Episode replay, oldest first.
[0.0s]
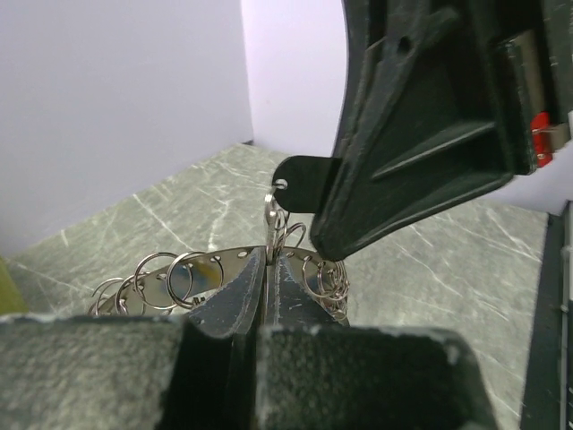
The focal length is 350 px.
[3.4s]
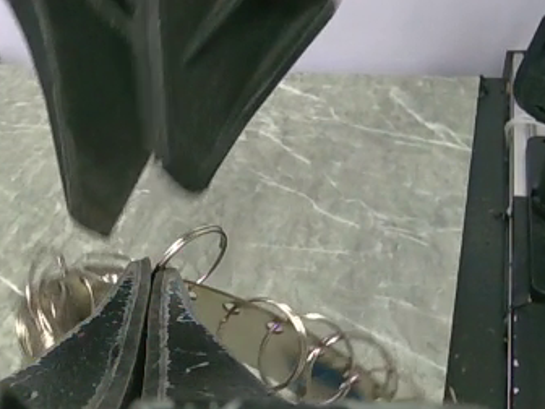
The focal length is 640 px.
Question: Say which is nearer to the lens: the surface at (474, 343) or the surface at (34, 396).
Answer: Pretty sure it's the surface at (34, 396).

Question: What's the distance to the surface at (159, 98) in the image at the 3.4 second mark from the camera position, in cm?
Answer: I'd estimate 15.4 cm.

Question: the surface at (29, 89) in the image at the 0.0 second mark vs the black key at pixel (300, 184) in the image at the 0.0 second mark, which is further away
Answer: That would be the surface at (29, 89) in the image at the 0.0 second mark.

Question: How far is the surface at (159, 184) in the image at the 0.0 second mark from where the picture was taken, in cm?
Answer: About 75.5 cm.

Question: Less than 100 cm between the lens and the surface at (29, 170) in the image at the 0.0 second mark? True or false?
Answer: True.

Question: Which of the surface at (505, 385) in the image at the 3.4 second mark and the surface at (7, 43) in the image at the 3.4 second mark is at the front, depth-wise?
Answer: Pretty sure it's the surface at (505, 385) in the image at the 3.4 second mark.

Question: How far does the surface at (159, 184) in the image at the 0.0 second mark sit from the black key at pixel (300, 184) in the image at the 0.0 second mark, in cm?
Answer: It comes to 68.0 cm.

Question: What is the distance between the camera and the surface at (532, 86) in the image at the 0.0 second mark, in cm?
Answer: Maybe 11.8 cm.

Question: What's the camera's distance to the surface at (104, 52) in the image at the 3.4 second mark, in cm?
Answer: Estimated at 20.1 cm.

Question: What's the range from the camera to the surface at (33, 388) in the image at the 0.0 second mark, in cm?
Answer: 3.0 cm.

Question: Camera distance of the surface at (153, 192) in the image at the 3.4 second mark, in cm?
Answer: Roughly 58.9 cm.

